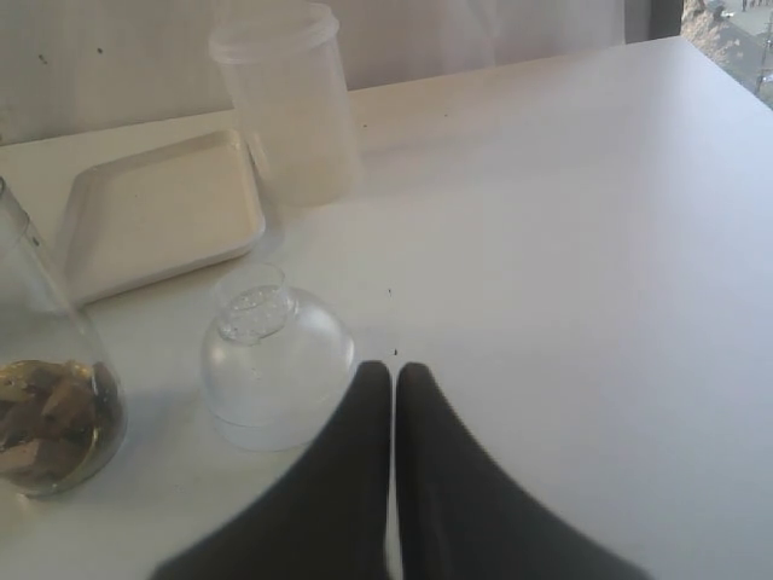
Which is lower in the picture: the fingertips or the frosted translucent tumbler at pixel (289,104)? In the picture, the fingertips appear lower than the frosted translucent tumbler at pixel (289,104).
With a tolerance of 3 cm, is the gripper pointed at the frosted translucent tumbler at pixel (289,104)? No.
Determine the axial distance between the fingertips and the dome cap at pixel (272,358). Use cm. 16.5 cm from the fingertips.
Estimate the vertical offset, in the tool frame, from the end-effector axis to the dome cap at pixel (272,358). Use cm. Go 7.6 cm down.
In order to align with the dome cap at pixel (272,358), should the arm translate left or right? I'm going with left.
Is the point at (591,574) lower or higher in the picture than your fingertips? The point at (591,574) is lower in the picture.
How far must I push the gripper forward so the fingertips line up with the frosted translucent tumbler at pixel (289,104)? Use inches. Something like 14.5 in.
